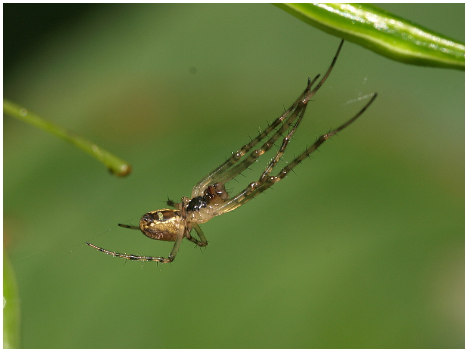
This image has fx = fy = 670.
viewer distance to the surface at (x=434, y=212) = 5.2 cm
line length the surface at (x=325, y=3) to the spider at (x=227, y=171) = 1.4 cm
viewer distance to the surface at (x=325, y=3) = 3.4 cm
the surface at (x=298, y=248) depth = 5.2 cm
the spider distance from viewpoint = 4.5 cm
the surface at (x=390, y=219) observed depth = 5.2 cm
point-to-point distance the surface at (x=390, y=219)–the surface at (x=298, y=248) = 0.7 cm
